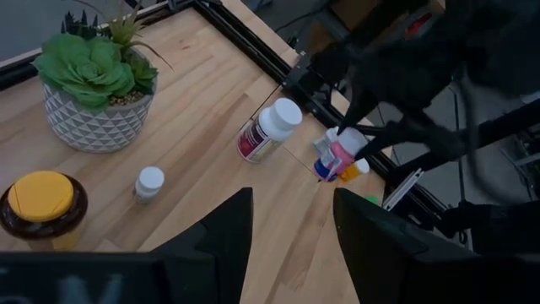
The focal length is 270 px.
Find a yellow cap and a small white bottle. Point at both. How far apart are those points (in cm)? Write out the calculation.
Yellow cap: pixel (40, 195), depth ≈ 25.3 cm
Small white bottle: pixel (150, 180), depth ≈ 38.2 cm
Difference across the image ≈ 4.7 cm
Depth difference = 38.2 - 25.3 = 12.9 cm
Distance = √(difference across the image² + depth difference²) = √(4.7² + 12.9²) = 13.7 cm
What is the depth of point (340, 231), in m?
0.097
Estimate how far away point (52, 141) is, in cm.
39.9
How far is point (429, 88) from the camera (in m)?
0.276
